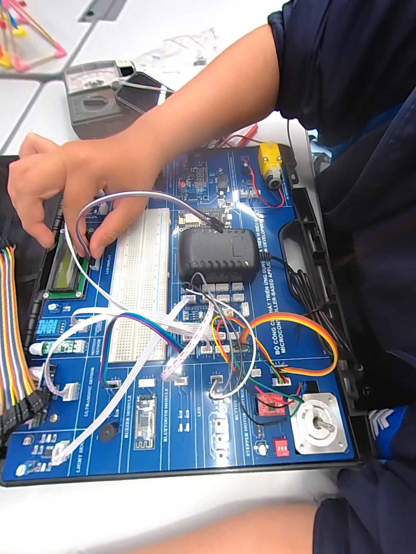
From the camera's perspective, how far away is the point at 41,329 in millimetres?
207

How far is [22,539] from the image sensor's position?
192mm

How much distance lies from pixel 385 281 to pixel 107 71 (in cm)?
52.6

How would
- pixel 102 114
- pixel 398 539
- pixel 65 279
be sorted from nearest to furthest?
pixel 398 539
pixel 65 279
pixel 102 114

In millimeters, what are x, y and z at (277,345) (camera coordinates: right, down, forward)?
(65, 64, 212)

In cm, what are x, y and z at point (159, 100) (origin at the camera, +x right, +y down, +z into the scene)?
(-7.5, -27.8, 35.8)

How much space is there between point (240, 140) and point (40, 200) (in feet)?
0.980

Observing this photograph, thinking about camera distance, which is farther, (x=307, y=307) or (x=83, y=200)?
(x=307, y=307)

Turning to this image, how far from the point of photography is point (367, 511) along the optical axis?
0.466ft

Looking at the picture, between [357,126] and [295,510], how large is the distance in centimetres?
34.3

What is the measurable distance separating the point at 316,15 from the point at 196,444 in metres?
0.369

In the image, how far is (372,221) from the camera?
0.733ft

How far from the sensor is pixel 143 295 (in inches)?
8.63

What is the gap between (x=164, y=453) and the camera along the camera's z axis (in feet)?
0.586

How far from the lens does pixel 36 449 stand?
17.6cm

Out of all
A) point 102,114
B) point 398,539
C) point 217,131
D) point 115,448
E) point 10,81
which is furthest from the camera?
point 10,81

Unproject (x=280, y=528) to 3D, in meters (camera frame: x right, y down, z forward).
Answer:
(0.052, 0.179, 0.163)

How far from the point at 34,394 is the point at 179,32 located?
1.397 meters

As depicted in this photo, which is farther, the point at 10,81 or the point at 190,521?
the point at 10,81

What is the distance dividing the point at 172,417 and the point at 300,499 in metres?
0.132

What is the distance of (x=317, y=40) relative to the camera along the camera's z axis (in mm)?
200

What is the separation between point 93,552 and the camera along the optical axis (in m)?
0.179

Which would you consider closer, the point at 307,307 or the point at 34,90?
the point at 307,307
